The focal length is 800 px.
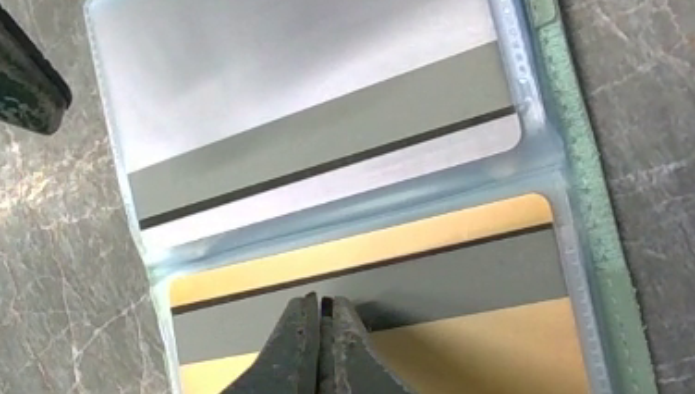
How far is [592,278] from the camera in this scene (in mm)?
136

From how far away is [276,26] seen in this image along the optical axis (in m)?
0.158

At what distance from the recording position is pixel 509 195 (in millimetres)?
137

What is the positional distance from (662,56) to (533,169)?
0.028 m

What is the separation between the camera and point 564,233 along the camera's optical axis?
0.438 ft

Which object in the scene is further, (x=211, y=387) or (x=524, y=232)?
(x=211, y=387)

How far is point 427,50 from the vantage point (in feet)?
0.469

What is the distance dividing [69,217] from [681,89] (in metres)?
0.143

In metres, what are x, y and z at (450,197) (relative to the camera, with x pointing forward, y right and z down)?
(0.142, 0.018, 0.000)

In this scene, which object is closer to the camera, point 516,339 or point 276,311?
point 516,339

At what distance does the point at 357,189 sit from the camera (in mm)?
150

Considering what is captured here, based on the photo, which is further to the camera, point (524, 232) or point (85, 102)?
point (85, 102)

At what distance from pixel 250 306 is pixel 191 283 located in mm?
15

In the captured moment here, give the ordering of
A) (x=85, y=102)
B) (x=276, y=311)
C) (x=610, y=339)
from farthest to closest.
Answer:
(x=85, y=102) → (x=276, y=311) → (x=610, y=339)

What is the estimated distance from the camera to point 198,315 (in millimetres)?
167

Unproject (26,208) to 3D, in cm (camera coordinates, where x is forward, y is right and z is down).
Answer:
(20.5, -8.3, 0.3)

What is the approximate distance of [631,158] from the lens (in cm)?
13.7

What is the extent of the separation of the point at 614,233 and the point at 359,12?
2.38 inches

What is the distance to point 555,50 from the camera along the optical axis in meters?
0.139

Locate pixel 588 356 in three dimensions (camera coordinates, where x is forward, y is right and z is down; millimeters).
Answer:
(131, 39, 26)

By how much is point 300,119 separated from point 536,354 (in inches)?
2.44

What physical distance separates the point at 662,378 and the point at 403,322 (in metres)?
0.045

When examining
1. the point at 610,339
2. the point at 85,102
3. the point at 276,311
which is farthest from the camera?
the point at 85,102
